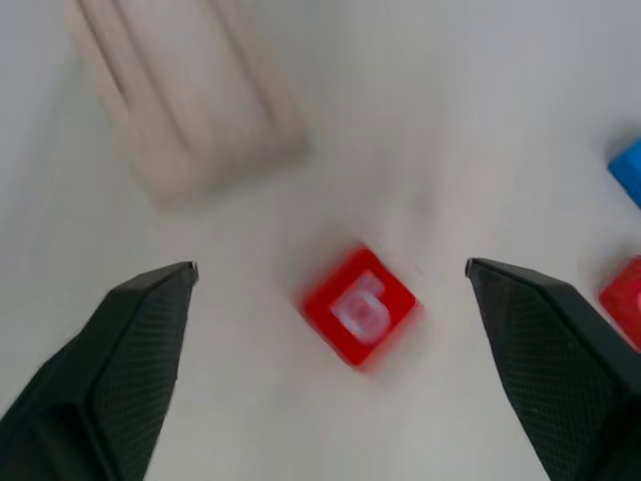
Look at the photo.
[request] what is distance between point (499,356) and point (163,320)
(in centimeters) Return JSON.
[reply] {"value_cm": 7.3}
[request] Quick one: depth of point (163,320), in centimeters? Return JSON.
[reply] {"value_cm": 8.1}
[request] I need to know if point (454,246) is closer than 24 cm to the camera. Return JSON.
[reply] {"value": true}
